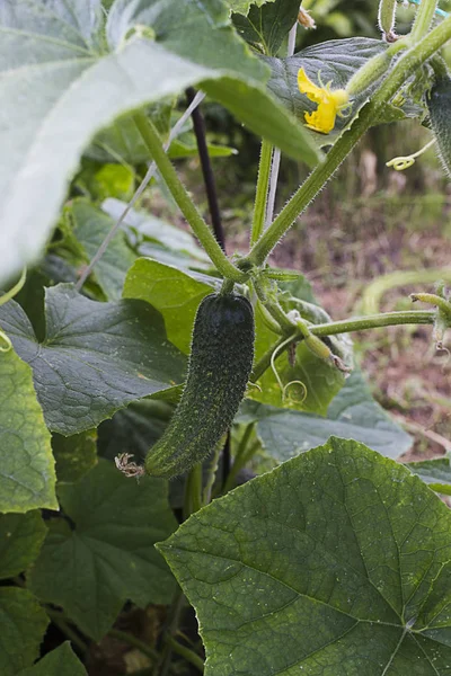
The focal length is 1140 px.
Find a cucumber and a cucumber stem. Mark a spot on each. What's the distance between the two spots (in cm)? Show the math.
Cucumber: pixel (208, 385), depth ≈ 63.3 cm
Cucumber stem: pixel (185, 198), depth ≈ 59.2 cm
Difference across the image ≈ 10.0 cm
Depth difference = 63.3 - 59.2 = 4.1 cm
Total distance = √(difference across the image² + depth difference²) = √(10.0² + 4.1²) = 10.8 cm
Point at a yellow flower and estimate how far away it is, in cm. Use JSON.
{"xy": [324, 103], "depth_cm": 58.2}
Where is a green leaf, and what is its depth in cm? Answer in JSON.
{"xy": [106, 548], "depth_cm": 84.1}
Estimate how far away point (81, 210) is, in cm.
111.8
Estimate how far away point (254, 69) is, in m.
0.482
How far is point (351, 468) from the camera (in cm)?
64.7
